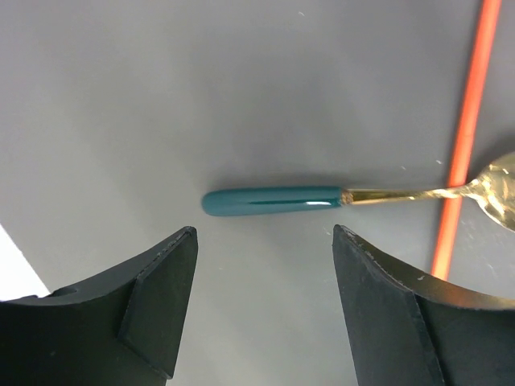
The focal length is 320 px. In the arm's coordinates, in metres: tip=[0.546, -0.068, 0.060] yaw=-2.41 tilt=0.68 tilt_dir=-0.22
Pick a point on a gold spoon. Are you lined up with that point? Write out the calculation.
Gold spoon: pixel (492, 188)
Where the gripper would land if it went straight down: (286, 212)
Gap right in the image: about 0.091 m
Gap up in the image: about 0.026 m
Image right, in the arm's axes = (cos(yaw), sin(yaw)) = (cos(-2.41), sin(-2.41)) = (-0.744, -0.668)
Image up, in the arm's axes = (-sin(yaw), cos(yaw)) = (0.668, -0.744)
Move = gap right * image right + gap up * image up = 0.091 * (-0.744, -0.668) + 0.026 * (0.668, -0.744) = (-0.050, -0.080) m
Goal = tip + move = (0.546, -0.068) + (-0.050, -0.080) = (0.496, -0.148) m
Length of the move = sqrt((-0.050)^2 + (-0.080)^2) = 0.094 m
Lined up (within 0.02 m)? 0.094 >= 0.02, so no
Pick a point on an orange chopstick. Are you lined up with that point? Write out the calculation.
Orange chopstick: pixel (487, 23)
Where the gripper would land if it went straight down: (286, 212)
Gap right in the image: about 0.077 m
Gap up in the image: about 0.088 m
Image right, in the arm's axes = (cos(yaw), sin(yaw)) = (cos(-2.41), sin(-2.41)) = (-0.744, -0.668)
Image up, in the arm's axes = (-sin(yaw), cos(yaw)) = (0.668, -0.744)
Move = gap right * image right + gap up * image up = 0.077 * (-0.744, -0.668) + 0.088 * (0.668, -0.744) = (0.001, -0.117) m
Goal = tip + move = (0.546, -0.068) + (0.001, -0.117) = (0.547, -0.185) m
Length of the move = sqrt(0.001^2 + (-0.117)^2) = 0.117 m
Lined up (within 0.02 m)? 0.117 >= 0.02, so no
